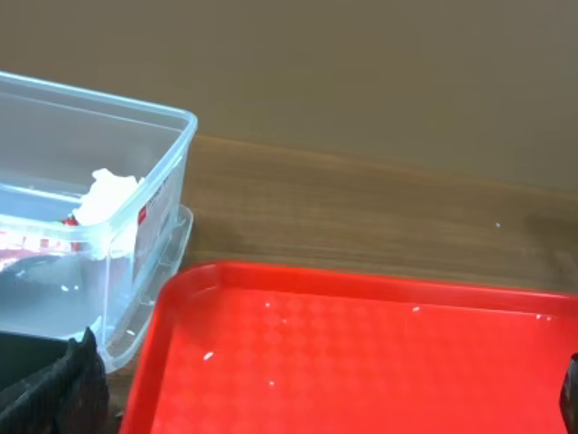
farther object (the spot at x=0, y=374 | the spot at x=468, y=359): the spot at x=468, y=359
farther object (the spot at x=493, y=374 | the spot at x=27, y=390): the spot at x=493, y=374
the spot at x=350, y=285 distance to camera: 384 mm
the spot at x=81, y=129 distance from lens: 385 mm
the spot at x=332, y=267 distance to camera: 417 mm
